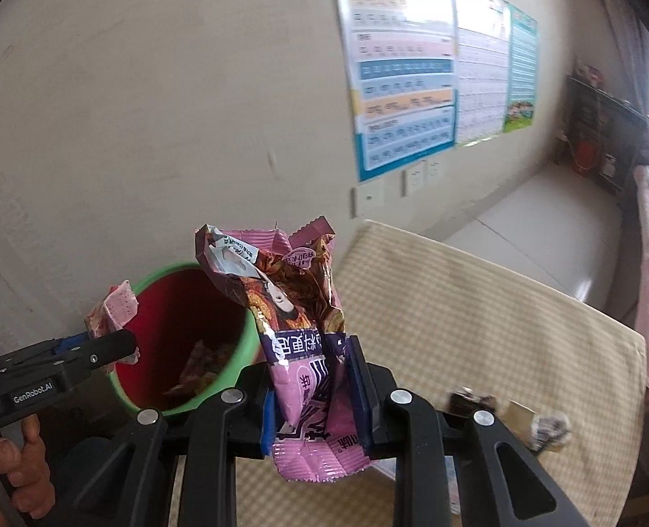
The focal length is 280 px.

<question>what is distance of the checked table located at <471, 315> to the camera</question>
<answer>Somewhere near 30.2 centimetres.</answer>
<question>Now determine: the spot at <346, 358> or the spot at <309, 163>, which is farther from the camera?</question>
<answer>The spot at <309, 163>, it's more distant.</answer>
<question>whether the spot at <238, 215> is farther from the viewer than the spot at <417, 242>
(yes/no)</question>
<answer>Yes</answer>
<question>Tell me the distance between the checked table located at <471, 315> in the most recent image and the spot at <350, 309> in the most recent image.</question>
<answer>I'd say 15.2 centimetres.</answer>
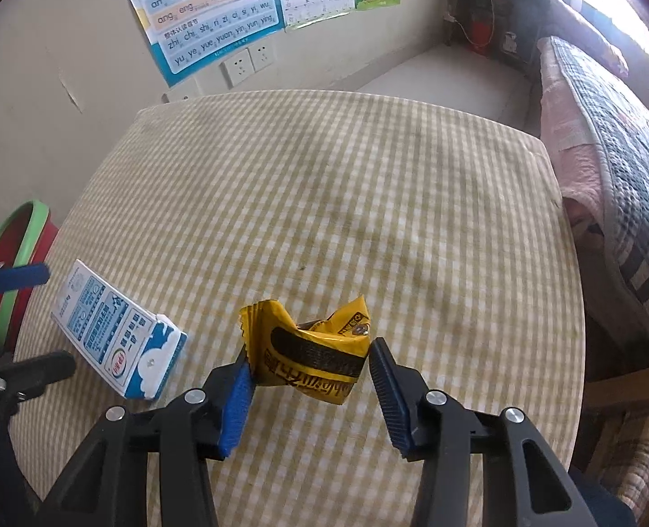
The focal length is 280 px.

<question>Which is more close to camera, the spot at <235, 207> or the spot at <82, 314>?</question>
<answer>Should be the spot at <82, 314>.</answer>
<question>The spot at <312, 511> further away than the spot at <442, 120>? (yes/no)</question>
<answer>No</answer>
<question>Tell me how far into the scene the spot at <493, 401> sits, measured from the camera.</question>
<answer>Roughly 12.6 centimetres.</answer>
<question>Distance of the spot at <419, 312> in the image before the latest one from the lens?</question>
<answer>31.6 centimetres, roughly.</answer>
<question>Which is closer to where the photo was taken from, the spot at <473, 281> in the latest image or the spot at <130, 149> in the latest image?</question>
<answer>I'd say the spot at <473, 281> in the latest image.</answer>
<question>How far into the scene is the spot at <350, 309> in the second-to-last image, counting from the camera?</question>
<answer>I'd say 33.1 centimetres.</answer>
